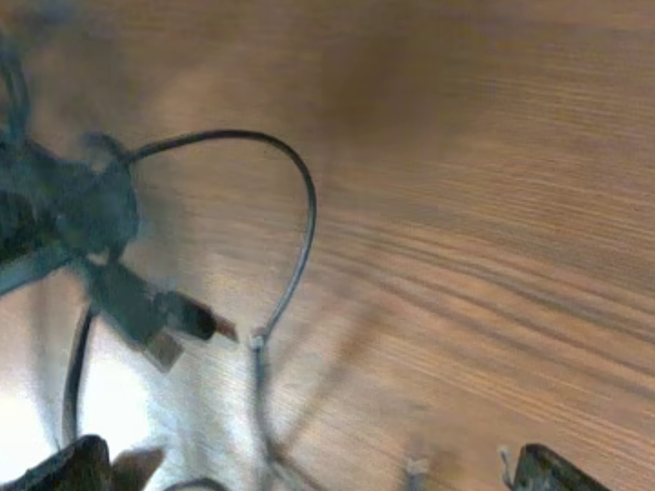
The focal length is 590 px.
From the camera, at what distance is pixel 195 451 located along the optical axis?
0.336 meters

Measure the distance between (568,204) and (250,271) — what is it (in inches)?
6.55

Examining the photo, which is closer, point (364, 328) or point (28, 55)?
point (364, 328)

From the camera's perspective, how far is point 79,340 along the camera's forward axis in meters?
0.394

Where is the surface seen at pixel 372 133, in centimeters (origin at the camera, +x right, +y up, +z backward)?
(2.2, 5.5, -29.4)

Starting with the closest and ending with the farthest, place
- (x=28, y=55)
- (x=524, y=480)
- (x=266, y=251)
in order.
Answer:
(x=524, y=480) → (x=266, y=251) → (x=28, y=55)

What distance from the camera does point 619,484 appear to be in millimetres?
228

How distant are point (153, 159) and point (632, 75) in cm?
26.7

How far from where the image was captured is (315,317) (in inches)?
11.91

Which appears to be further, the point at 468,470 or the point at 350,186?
the point at 350,186

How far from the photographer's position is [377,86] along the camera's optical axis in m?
0.295

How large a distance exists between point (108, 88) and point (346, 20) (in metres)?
0.183

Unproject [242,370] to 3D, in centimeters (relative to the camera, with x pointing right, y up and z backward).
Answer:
(-4.6, -6.8, -32.3)

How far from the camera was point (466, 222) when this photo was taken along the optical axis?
0.876 feet

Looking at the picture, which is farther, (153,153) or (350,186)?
(153,153)

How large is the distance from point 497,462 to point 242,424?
0.138 metres

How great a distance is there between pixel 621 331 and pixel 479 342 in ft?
0.186

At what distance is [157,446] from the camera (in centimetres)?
35.1

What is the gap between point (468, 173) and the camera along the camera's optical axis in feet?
0.880

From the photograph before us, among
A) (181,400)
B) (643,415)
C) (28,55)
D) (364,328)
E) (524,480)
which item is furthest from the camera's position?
(28,55)

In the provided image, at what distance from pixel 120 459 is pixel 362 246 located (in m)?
0.212

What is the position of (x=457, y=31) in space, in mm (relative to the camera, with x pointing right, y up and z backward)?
(60, 99, -276)

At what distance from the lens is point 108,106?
39.6cm
